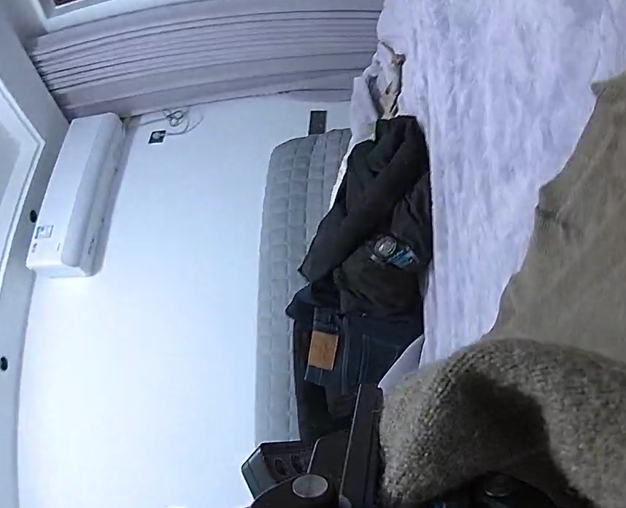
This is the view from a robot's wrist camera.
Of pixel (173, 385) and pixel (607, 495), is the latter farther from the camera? no
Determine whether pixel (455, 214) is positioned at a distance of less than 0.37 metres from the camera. no
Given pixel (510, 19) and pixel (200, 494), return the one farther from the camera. pixel (200, 494)
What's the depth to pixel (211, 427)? approximately 1.7 metres
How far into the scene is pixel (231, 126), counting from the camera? approximately 2.5 metres
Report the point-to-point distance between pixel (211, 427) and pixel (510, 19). approximately 1.8 metres
